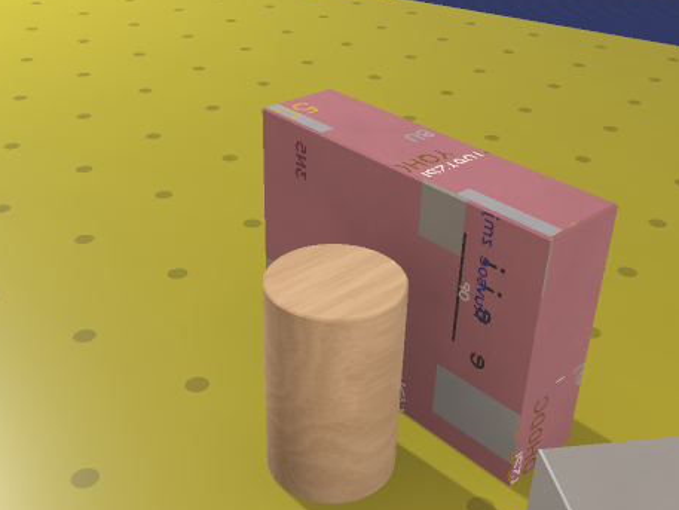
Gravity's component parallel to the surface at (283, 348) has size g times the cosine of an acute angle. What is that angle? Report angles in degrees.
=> 0°
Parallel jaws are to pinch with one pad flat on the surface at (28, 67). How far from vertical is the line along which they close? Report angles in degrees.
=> 0°
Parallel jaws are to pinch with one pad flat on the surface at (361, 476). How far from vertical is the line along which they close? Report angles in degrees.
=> 90°
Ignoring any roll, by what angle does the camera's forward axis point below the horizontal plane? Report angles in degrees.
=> 30°
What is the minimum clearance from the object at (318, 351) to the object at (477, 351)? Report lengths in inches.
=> 0.5 inches
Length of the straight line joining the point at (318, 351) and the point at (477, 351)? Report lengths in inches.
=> 2.2 inches
